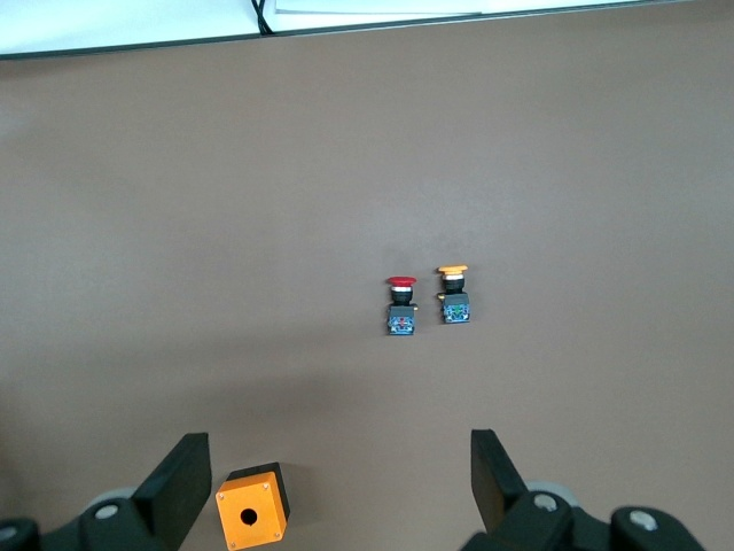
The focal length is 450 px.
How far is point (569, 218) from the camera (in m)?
0.619
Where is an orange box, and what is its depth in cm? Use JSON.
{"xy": [254, 506], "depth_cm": 56.4}
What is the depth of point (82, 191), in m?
0.619
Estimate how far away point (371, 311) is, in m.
0.622
